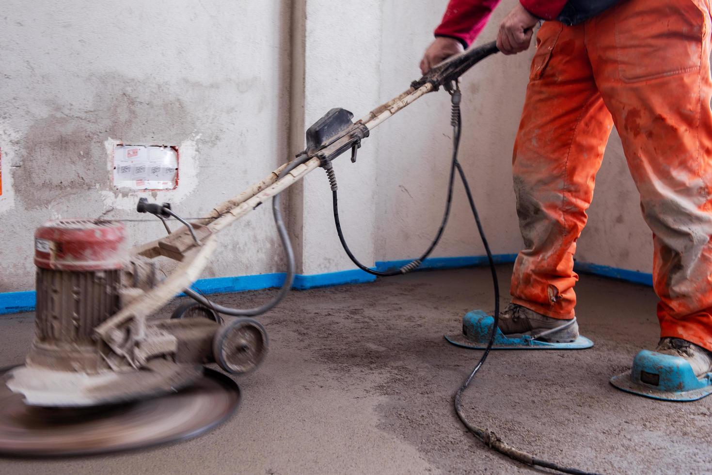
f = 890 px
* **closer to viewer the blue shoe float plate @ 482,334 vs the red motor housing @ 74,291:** red motor housing
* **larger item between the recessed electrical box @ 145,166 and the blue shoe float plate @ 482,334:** blue shoe float plate
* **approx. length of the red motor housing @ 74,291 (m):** 0.32
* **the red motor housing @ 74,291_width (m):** 0.17
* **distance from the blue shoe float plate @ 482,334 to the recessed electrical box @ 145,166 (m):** 1.17
